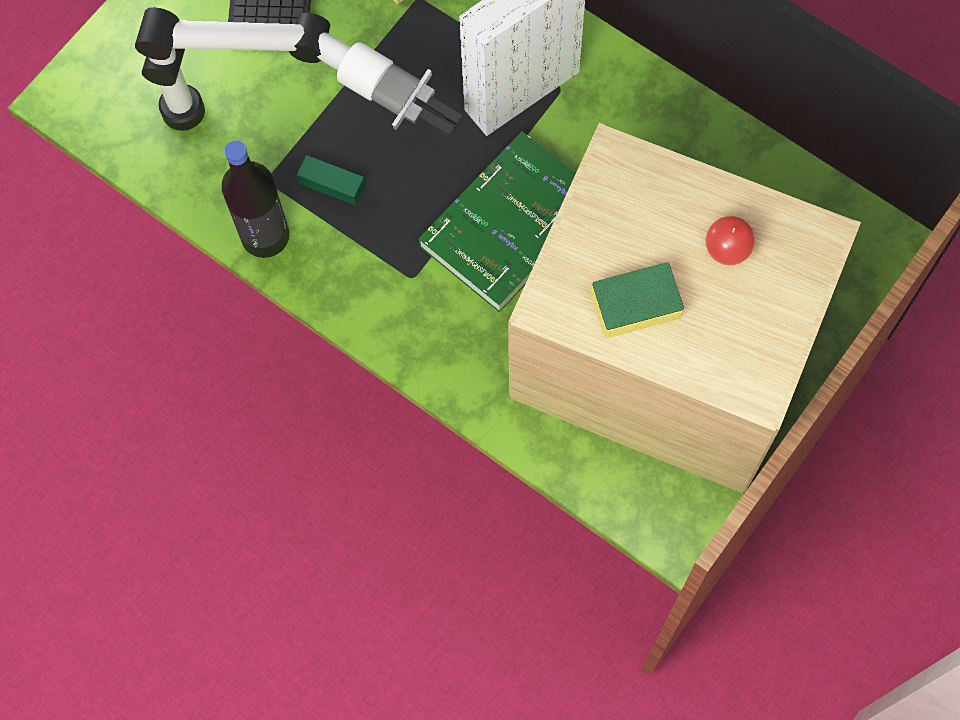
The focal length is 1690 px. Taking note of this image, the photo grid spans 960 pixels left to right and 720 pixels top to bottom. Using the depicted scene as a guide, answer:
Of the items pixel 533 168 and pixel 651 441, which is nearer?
pixel 651 441

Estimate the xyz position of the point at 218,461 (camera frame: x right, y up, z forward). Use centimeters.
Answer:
(-50.3, -19.5, 325.6)

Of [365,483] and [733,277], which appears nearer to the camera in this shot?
[733,277]

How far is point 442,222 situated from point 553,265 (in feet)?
1.26

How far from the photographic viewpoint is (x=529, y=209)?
2.60m

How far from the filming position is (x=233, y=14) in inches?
107.71

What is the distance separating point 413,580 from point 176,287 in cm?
76.1

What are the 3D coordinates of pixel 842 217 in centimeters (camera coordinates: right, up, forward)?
(48.5, 19.1, 226.7)

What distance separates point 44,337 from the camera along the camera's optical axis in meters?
3.34

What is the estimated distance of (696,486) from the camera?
8.159ft

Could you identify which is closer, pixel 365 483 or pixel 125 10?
pixel 125 10

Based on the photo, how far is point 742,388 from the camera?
2.19 m

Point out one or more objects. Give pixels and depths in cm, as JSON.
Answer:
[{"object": "book", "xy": [501, 221], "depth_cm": 259.1}, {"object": "box", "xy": [517, 55], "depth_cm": 249.9}]

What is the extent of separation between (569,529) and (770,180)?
86.9 centimetres

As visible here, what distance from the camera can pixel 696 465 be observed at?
245.1 centimetres

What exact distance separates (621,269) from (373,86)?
53.5cm

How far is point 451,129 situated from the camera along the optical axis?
2542 millimetres

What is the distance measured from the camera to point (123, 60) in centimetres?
272.8
